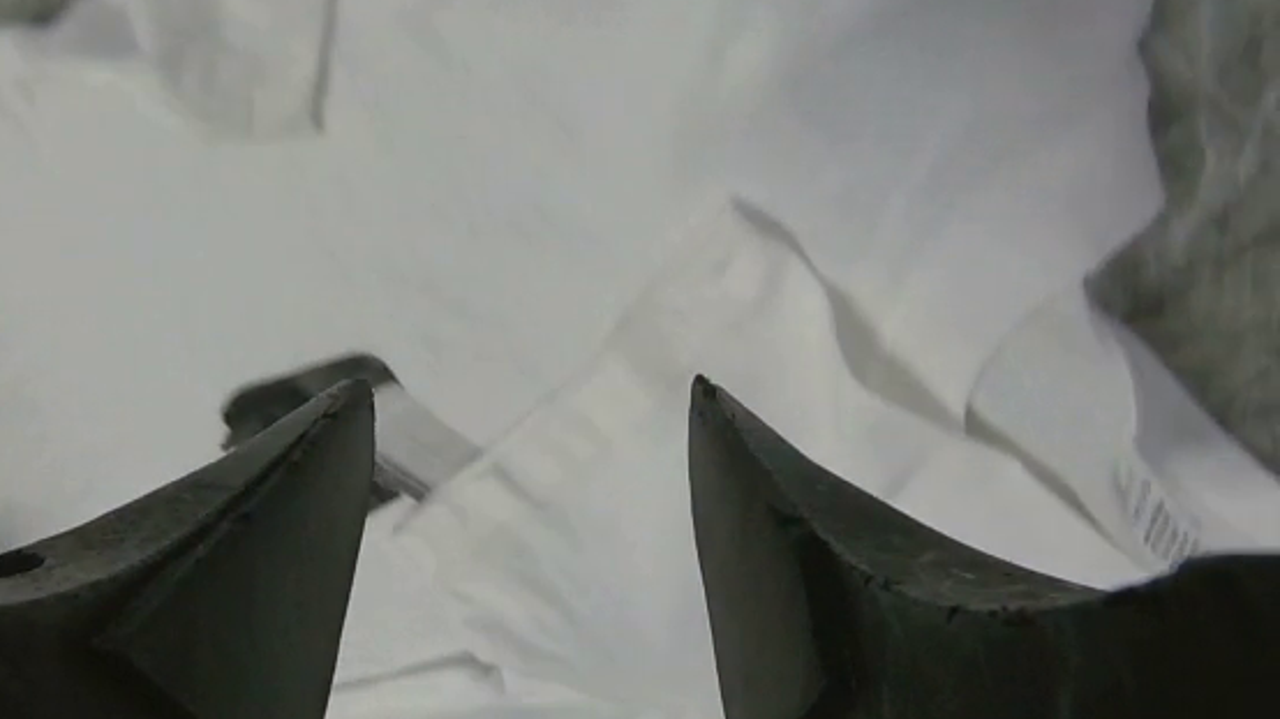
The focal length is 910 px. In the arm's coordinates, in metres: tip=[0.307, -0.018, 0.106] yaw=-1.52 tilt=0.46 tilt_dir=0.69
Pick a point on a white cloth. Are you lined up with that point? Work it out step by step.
White cloth: pixel (523, 5)
Where the gripper would land: (655, 178)
Error right in the picture ≈ -0.034 m
Error up in the picture ≈ 0.041 m
Picture right, in the arm's axes = (cos(yaw), sin(yaw)) = (cos(-1.52), sin(-1.52)) = (0.051, -0.999)
Picture up, in the arm's axes = (-sin(yaw), cos(yaw)) = (0.999, 0.051)
Move = error right * picture right + error up * picture up = -0.034 * (0.051, -0.999) + 0.041 * (0.999, 0.051) = (0.039, 0.036) m
Goal = tip + move = (0.307, -0.018) + (0.039, 0.036) = (0.346, 0.018) m
Length of the move = sqrt(0.039^2 + 0.036^2) = 0.053 m
Lined up (within 0.02 m)? 0.053 >= 0.02, so no
